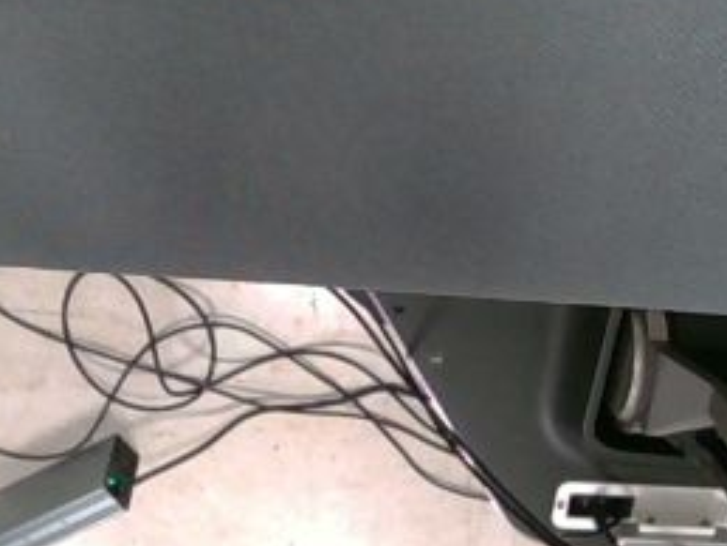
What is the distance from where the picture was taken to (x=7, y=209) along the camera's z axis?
0.692 ft

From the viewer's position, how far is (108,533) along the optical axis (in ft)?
4.774

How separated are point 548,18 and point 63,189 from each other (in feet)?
0.315

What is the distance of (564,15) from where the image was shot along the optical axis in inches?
7.58

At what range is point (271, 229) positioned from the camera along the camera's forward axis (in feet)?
0.704

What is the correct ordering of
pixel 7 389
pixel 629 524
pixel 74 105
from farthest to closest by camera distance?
pixel 7 389 → pixel 629 524 → pixel 74 105

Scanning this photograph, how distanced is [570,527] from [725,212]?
2.782ft

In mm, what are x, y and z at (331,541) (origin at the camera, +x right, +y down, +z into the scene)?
(-45, 357, 1463)

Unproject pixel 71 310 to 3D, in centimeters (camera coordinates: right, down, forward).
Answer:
(-34.4, 4.4, 127.6)

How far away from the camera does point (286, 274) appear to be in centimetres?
22.1

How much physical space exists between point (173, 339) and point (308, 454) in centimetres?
23.5

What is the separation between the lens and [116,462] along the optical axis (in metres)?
1.349

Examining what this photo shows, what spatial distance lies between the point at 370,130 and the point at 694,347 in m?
0.685

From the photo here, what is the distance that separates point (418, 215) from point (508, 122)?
25 mm

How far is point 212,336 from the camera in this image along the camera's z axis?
1.293m

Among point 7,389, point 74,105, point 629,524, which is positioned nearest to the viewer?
point 74,105

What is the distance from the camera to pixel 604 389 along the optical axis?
3.072ft

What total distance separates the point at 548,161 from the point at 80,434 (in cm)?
124.8

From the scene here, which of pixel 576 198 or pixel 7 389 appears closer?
pixel 576 198

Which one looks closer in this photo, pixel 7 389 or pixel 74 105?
pixel 74 105

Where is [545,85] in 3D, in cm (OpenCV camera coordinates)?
(3.3, -3.4, 19.9)

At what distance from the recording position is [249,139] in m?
0.203
